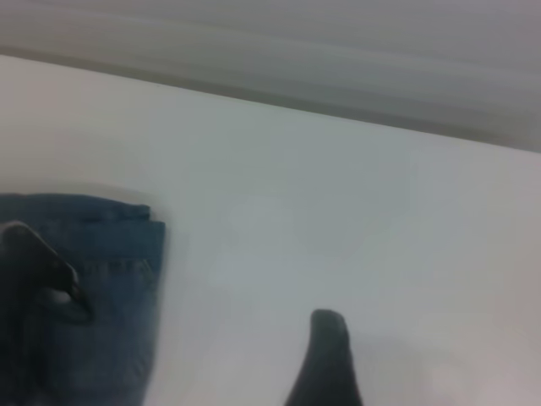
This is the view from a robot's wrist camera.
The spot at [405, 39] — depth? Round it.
Around 0.61 m.

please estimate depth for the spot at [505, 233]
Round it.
Around 0.59 m.

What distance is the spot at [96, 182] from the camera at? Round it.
Around 0.61 m.

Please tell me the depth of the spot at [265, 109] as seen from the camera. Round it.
Around 0.64 m.

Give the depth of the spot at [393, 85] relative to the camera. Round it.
Around 0.68 m.

